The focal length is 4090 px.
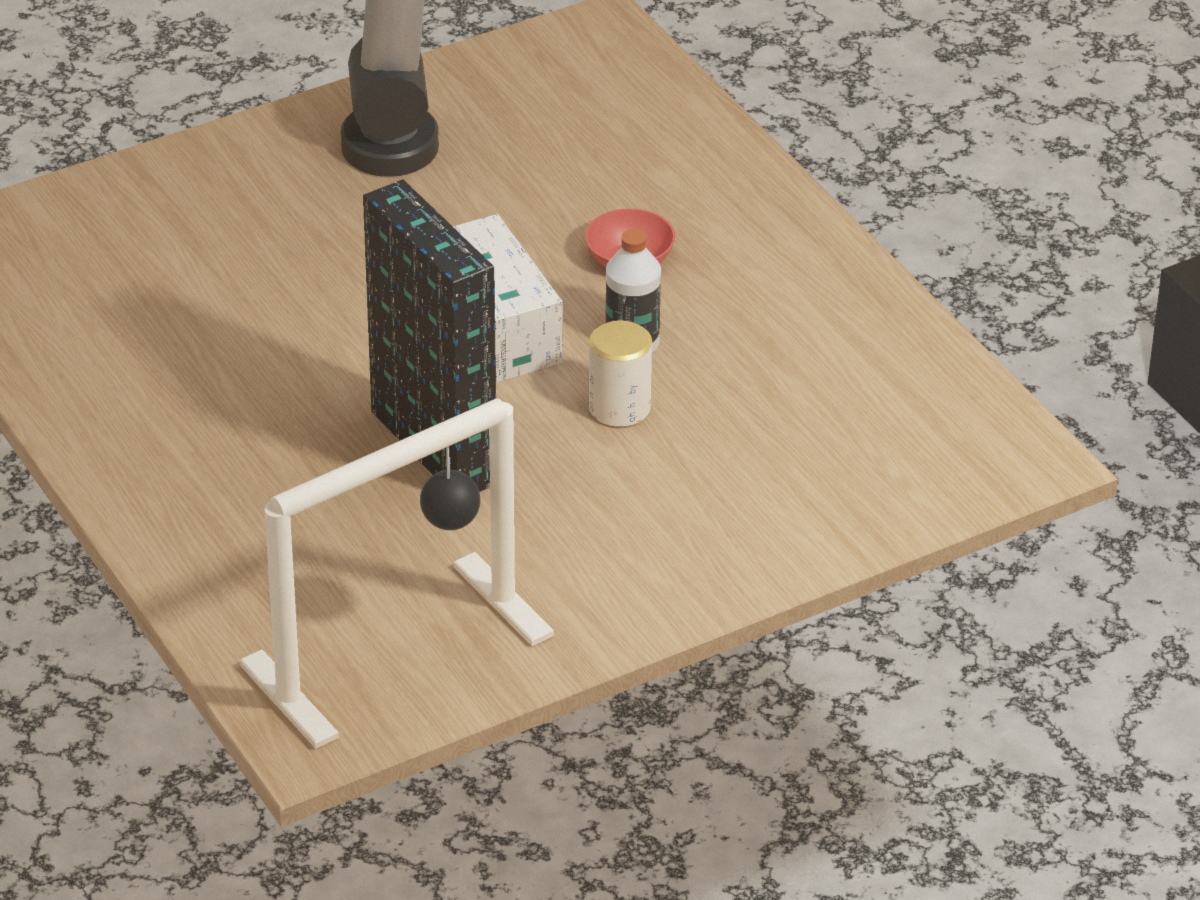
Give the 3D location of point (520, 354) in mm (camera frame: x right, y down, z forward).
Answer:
(-96, -115, 4925)

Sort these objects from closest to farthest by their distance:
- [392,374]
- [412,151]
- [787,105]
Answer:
[392,374] → [412,151] → [787,105]

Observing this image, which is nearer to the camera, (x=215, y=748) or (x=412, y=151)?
(x=412, y=151)

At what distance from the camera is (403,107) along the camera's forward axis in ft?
17.02

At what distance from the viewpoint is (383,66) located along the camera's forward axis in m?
5.16

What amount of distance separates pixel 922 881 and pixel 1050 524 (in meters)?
0.77

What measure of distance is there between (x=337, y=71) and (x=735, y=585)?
8.384 feet

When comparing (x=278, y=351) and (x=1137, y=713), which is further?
(x=1137, y=713)

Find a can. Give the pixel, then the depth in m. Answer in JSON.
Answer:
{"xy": [620, 373], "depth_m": 4.816}

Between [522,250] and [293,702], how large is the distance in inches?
29.35

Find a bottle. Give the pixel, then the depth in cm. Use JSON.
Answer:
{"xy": [634, 285], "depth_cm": 490.1}

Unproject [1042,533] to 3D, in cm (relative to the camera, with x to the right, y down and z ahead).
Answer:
(66.4, 12.5, 613.1)

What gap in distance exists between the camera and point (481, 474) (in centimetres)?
476.9

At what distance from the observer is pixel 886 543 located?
4723 mm

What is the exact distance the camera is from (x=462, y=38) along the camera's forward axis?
279.22 inches

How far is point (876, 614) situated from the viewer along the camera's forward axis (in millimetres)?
5995

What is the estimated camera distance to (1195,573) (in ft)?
19.90

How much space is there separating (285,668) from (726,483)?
628 mm

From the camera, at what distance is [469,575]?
4660 mm
